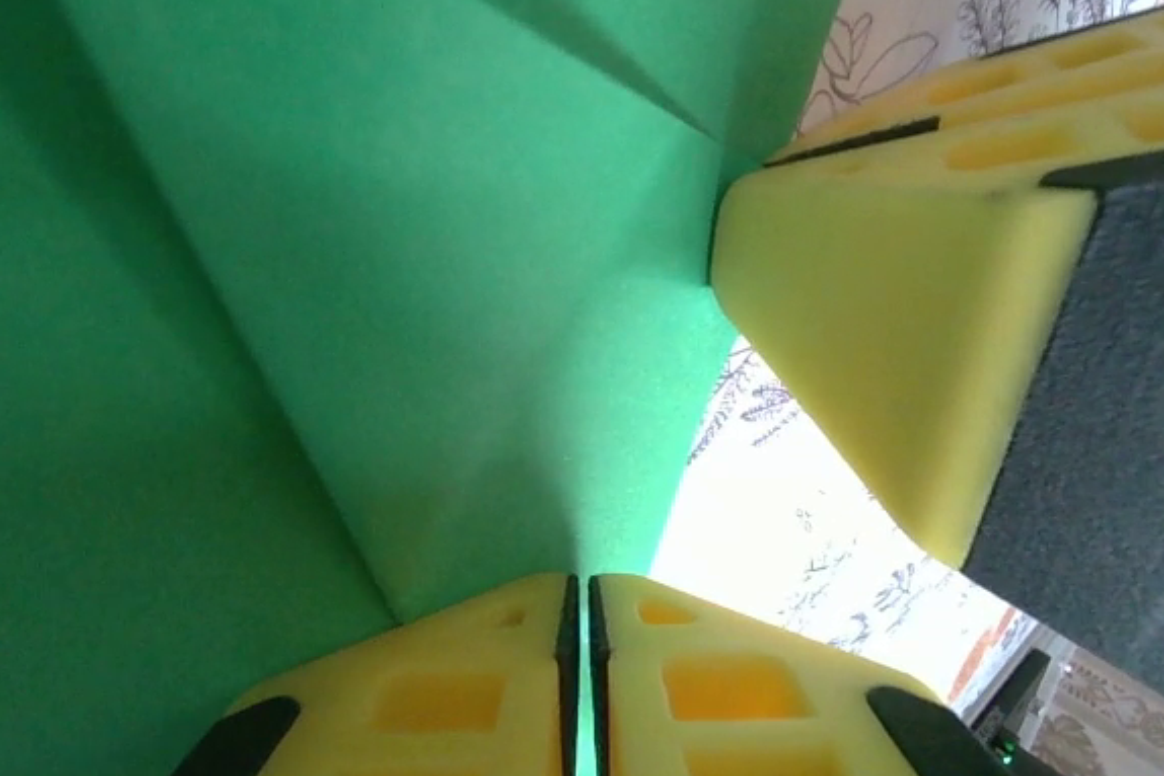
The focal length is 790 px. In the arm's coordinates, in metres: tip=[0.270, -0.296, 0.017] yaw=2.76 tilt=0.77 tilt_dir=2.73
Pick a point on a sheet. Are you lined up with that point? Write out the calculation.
Sheet: pixel (319, 195)
Going straight down, the gripper lands at: (570, 595)
Error right in the picture ≈ -0.024 m
Error up in the picture ≈ 0.057 m
Picture right, in the arm's axes = (cos(yaw), sin(yaw)) = (cos(2.76), sin(2.76)) = (-0.928, 0.372)
Picture up, in the arm's axes = (-sin(yaw), cos(yaw)) = (-0.372, -0.928)
Move = error right * picture right + error up * picture up = -0.024 * (-0.928, 0.372) + 0.057 * (-0.372, -0.928) = (0.001, -0.062) m
New position = tip + move = (0.270, -0.296) + (0.001, -0.062) = (0.271, -0.358) m
Distance to move = sqrt(0.001^2 + (-0.062)^2) = 0.062 m
Lined up (within 0.02 m)? 0.062 >= 0.02, so no
